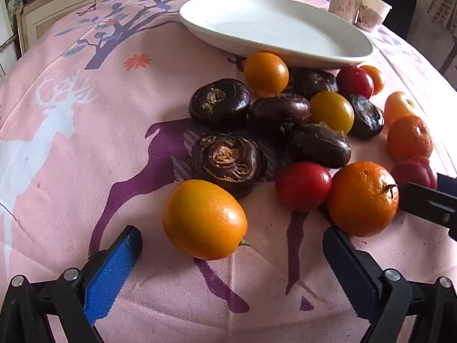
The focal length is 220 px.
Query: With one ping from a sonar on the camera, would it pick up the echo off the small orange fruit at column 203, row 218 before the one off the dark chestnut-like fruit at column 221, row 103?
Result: Yes.
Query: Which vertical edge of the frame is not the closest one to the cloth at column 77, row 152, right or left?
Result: Right.
